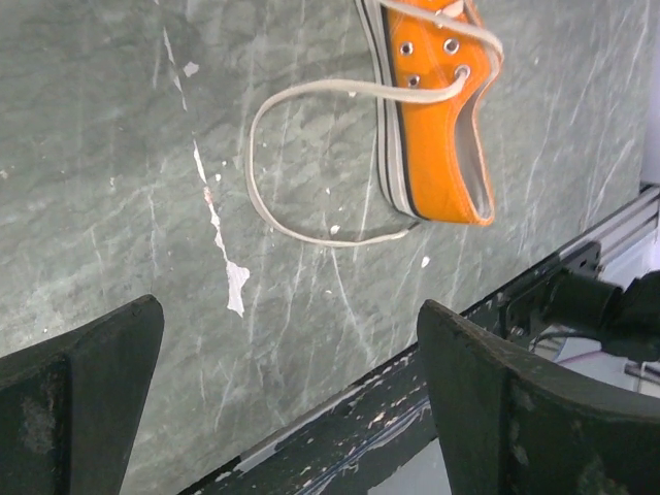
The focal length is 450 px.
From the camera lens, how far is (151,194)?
23.8cm

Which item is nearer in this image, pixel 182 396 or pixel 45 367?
pixel 45 367

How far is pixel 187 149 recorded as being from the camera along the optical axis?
24.4cm

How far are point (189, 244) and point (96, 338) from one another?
0.531 ft

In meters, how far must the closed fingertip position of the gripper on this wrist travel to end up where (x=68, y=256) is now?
0.140

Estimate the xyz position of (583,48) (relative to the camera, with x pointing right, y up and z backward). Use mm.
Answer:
(258, 203, -467)

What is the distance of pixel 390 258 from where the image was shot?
363 mm

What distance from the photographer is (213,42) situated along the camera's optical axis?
0.241 meters

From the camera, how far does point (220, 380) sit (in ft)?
0.954

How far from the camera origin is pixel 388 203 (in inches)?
13.67

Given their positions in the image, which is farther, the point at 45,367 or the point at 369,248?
the point at 369,248

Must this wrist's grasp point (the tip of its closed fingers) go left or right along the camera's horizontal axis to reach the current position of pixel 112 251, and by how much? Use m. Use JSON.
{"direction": "left", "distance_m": 0.102}

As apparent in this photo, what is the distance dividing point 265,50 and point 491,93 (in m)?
0.222

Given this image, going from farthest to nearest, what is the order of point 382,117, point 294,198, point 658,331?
point 658,331, point 382,117, point 294,198

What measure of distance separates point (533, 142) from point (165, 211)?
14.42 inches

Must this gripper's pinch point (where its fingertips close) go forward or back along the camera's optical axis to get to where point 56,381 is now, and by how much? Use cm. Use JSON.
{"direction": "back", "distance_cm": 6.5}

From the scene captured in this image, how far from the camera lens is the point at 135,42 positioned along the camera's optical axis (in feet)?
0.713

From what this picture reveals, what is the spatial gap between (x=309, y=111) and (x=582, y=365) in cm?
57.2

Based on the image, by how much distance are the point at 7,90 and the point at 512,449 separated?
0.234 meters

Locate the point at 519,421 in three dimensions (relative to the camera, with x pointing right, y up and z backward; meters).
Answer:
(0.033, -0.031, -0.080)

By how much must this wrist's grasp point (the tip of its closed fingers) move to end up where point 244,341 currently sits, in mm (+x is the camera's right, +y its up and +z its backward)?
(-43, -45, -147)

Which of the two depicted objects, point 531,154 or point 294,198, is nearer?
point 294,198

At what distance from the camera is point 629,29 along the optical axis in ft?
1.686

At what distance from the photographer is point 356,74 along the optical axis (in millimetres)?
303

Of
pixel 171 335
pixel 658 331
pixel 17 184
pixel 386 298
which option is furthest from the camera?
pixel 658 331

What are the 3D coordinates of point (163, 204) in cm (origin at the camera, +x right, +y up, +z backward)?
(-9.3, 2.4, -24.3)

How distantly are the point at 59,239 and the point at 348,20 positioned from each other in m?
0.219
